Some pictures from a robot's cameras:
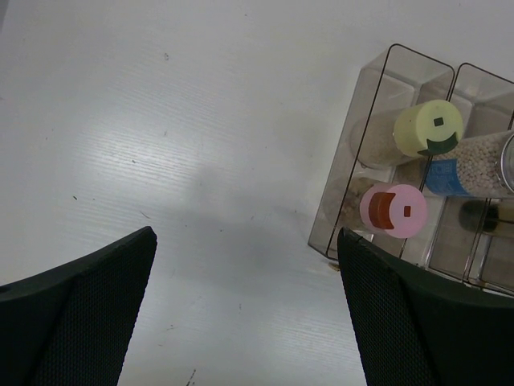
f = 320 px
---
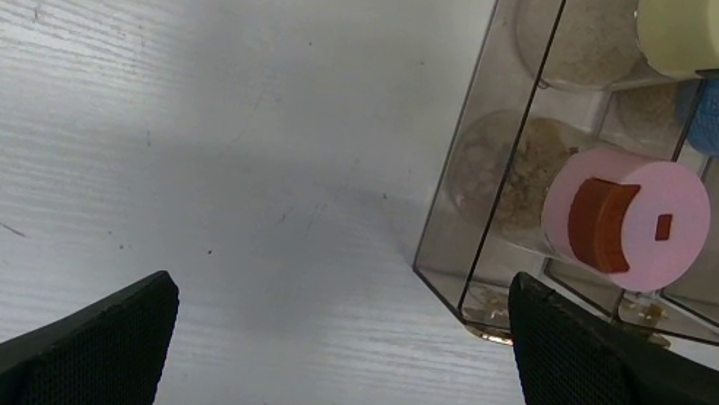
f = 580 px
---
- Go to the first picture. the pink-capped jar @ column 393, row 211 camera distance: 10 inches
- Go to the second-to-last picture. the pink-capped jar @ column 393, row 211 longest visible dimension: 3 inches
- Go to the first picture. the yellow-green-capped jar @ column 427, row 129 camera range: 11 inches
